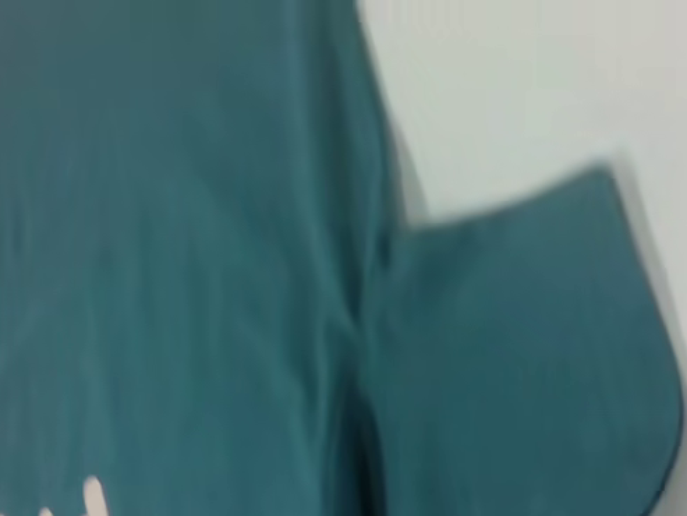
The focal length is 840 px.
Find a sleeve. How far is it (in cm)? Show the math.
Pixel: (523, 391)
Edges: (375, 441), (681, 404)
Size in the image = √((681 − 375)² + (441 − 404)²) = 308 px
True size ≈ 9.9 cm
Depth = focal length × true size / size in the image = 840 × 9.9 / 308 = 27.0 cm
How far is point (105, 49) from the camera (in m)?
0.45
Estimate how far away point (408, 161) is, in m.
0.31
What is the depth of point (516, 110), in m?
0.29
